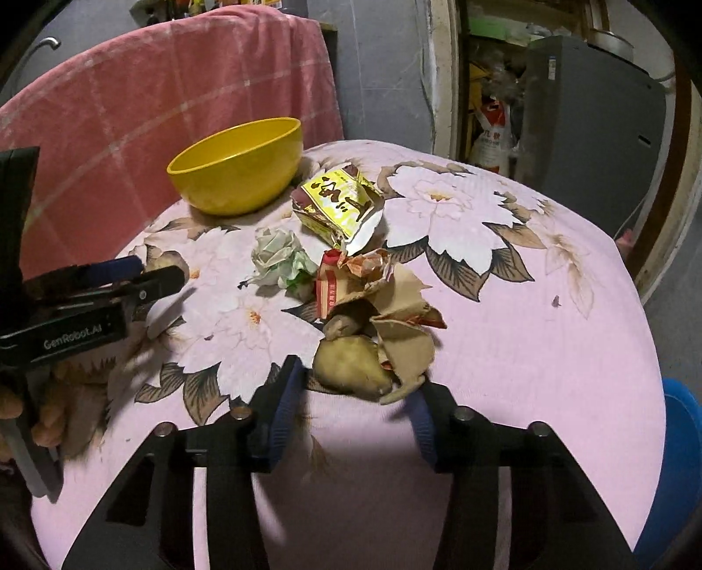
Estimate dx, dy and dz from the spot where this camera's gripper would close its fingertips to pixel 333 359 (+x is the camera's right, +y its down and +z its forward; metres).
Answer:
(-0.007, -0.008, -0.018)

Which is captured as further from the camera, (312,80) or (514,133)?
(514,133)

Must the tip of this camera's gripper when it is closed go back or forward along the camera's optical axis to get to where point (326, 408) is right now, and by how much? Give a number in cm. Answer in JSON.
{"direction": "back", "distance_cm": 2.1}

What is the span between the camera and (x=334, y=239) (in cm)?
16.7

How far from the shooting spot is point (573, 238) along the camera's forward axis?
140mm

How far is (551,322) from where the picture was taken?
107mm

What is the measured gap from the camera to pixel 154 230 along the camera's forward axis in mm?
212

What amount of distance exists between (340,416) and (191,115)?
0.345 m

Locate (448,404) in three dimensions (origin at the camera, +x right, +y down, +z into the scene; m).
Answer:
(0.033, 0.037, 0.080)

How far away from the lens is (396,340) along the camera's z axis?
10.0cm

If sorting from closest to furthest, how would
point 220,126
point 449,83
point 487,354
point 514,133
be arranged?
point 487,354
point 220,126
point 449,83
point 514,133

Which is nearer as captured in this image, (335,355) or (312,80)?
(335,355)

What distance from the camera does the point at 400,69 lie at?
41.3 centimetres

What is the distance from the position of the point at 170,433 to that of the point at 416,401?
85mm

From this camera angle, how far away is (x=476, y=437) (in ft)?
0.204

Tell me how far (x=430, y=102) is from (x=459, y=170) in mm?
396

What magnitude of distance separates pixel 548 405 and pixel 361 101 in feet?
2.104

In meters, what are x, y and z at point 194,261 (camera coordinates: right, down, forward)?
(-0.121, -0.024, 0.188)

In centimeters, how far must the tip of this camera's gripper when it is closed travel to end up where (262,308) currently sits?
6.4

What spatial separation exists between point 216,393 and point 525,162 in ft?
4.425

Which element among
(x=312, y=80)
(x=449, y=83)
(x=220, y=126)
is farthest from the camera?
(x=449, y=83)

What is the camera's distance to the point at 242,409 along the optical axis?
0.249 feet

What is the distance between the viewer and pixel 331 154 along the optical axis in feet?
0.834

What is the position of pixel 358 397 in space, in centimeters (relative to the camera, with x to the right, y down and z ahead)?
(0.4, 4.6, 11.1)

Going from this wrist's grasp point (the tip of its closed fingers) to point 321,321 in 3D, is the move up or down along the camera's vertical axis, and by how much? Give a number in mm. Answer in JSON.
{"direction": "up", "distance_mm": 22}

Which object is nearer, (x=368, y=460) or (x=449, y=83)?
(x=368, y=460)

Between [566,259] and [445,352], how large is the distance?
0.102 m
